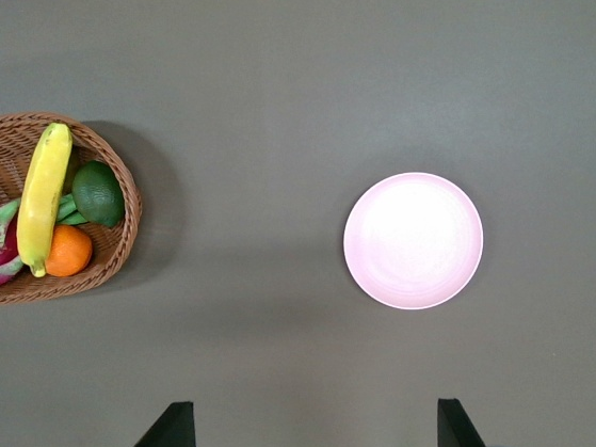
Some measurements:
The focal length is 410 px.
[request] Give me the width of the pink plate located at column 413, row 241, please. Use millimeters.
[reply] 200 millimeters
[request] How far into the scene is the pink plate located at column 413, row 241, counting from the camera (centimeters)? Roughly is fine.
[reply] 60 centimeters
